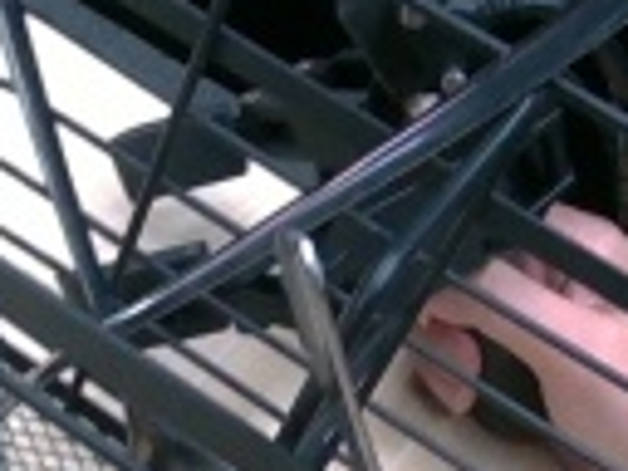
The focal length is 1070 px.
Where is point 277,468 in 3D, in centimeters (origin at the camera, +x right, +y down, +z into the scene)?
(-0.4, 2.5, 11.5)

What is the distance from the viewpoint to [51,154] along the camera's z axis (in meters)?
0.18

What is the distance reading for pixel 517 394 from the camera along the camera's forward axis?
0.32 m

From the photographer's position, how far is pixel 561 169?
0.27 meters

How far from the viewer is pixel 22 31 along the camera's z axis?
17.5 centimetres

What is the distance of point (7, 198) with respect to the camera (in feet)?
1.12

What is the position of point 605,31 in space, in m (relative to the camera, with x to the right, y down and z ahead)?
(0.042, -0.029, 0.157)

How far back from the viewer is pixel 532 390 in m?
0.32

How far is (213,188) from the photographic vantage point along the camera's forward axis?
1.243ft

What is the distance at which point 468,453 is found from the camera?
323mm

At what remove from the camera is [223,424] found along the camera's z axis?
0.12m
